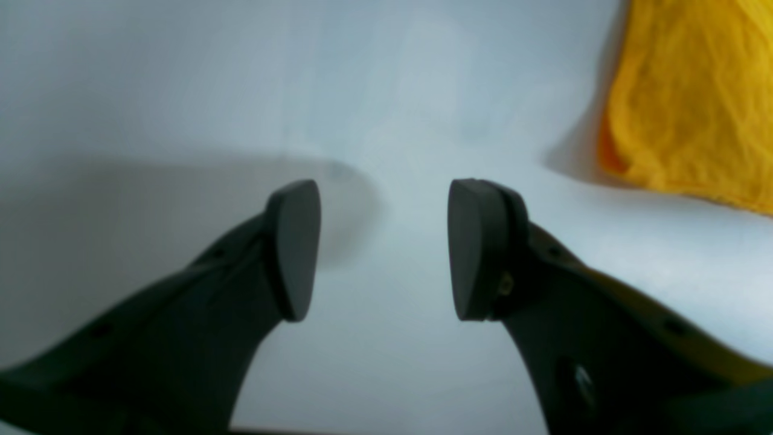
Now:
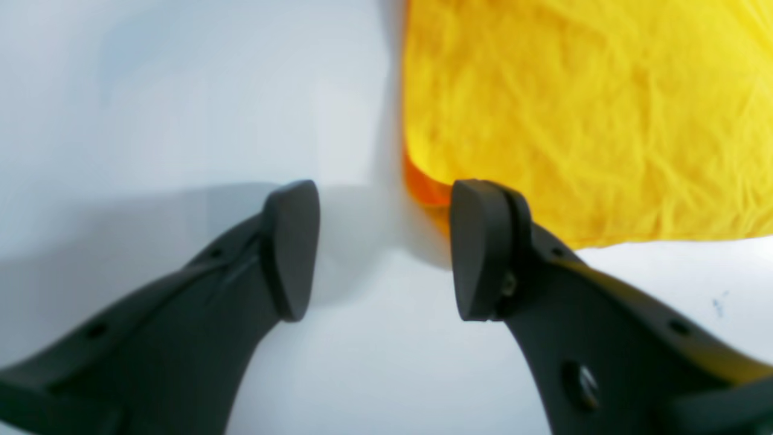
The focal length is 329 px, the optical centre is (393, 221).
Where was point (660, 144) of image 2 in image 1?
out of view
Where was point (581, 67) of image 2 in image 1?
out of view
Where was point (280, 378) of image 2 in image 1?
hidden
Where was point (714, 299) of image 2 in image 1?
out of view
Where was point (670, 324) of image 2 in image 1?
on the gripper
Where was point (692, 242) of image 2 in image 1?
out of view
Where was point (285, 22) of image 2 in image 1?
out of view
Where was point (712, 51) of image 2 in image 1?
out of view
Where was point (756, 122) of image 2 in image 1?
out of view
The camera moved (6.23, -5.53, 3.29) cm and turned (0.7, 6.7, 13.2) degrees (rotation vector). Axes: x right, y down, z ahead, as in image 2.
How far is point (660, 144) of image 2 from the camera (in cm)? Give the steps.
Match in image 1: out of view, so can't triangulate
Depth ~ 16.7 cm
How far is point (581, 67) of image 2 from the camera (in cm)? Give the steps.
Match in image 1: out of view, so can't triangulate
Depth ~ 15.1 cm
